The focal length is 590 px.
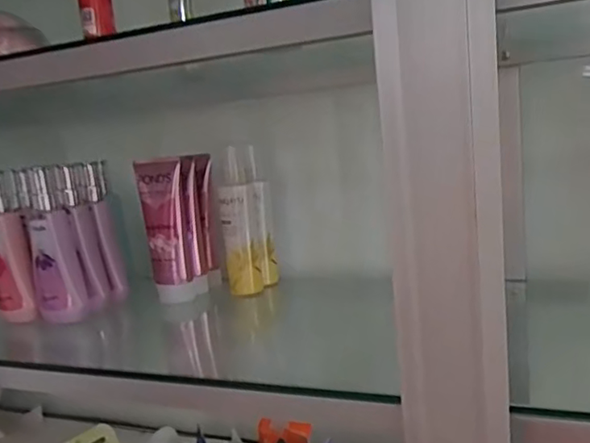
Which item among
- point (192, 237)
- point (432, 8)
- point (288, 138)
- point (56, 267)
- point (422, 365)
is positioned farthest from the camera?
point (288, 138)

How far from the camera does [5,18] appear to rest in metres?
0.623

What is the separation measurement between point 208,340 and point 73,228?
18.9 centimetres

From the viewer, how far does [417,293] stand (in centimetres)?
31.6

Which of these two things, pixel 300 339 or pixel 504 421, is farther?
pixel 300 339

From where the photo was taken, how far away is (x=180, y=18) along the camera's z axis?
619 mm

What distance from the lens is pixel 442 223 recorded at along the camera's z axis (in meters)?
0.305

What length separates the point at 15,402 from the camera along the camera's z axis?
40.09 inches

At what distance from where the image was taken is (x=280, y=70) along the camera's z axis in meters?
0.718

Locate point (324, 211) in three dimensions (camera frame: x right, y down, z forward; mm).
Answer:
(41, -12, 793)

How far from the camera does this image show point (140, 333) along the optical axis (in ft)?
2.371

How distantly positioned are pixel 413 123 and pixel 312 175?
47.4 centimetres

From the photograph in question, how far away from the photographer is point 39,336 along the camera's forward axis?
0.609 m

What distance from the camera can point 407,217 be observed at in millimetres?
309

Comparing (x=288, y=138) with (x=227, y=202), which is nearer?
(x=227, y=202)

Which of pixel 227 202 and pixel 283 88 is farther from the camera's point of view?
pixel 283 88

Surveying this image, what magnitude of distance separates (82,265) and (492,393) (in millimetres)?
452

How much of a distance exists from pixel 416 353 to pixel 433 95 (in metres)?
0.138

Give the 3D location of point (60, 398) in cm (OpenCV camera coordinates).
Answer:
(-40.3, 30.7, 103.8)

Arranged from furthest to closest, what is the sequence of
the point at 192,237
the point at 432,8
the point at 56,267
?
the point at 192,237
the point at 56,267
the point at 432,8

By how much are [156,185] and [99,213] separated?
0.072 metres

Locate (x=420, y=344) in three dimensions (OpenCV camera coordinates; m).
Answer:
(0.070, 0.068, 0.321)

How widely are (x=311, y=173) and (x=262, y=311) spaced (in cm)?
20.0
